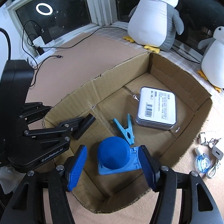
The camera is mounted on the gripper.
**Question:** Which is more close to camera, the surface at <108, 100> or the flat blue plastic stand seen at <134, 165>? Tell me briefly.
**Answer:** That's the flat blue plastic stand seen at <134, 165>.

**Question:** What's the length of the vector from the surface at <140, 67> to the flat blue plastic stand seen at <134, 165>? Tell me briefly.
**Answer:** That's roughly 0.197 m.

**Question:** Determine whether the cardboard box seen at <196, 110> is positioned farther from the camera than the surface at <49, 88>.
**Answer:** no

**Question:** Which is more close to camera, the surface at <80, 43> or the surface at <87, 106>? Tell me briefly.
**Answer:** The surface at <87, 106> is closer to the camera.

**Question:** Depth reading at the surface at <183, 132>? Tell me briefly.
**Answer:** About 0.160 m from the camera.

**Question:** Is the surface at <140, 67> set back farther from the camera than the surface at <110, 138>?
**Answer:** yes

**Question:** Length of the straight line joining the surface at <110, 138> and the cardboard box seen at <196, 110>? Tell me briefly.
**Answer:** I'd say 0.186 m.

